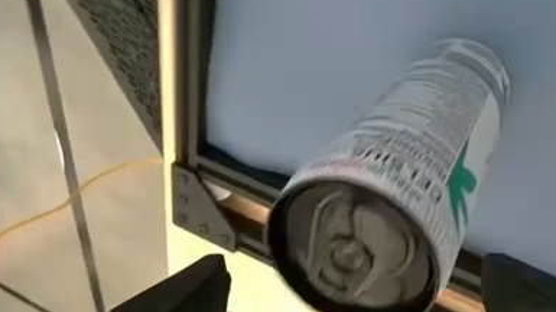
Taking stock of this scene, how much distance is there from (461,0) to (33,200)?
2.281 metres

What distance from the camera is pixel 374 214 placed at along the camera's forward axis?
0.124m

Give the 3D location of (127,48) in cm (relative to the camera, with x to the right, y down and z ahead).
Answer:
(-21.6, -15.4, 71.0)

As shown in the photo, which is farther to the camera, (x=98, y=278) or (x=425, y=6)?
(x=98, y=278)

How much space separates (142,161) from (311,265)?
159.4 centimetres

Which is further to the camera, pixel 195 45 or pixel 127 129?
pixel 127 129

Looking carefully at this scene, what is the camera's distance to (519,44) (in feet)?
0.725

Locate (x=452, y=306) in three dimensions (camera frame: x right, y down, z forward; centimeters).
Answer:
(11.3, 9.7, 28.6)

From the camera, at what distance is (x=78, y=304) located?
2.425 metres

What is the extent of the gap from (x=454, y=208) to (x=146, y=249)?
1886 mm

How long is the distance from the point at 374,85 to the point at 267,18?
2.90 inches

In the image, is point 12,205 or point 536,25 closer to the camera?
point 536,25

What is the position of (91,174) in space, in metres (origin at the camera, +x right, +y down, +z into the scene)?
(-0.710, 0.073, 1.848)

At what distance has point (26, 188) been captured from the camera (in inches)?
84.52

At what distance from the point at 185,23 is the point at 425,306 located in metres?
0.241

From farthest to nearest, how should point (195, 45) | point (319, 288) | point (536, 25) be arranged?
point (195, 45) > point (536, 25) > point (319, 288)

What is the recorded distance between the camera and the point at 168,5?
0.309 metres

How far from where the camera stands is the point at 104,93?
1.602m

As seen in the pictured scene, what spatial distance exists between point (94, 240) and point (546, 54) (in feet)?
6.921

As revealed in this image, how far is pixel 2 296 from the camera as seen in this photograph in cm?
284.7

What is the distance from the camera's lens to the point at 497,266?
0.095m

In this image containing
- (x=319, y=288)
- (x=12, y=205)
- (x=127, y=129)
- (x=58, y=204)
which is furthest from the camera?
(x=12, y=205)

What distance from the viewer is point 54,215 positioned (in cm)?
213.1
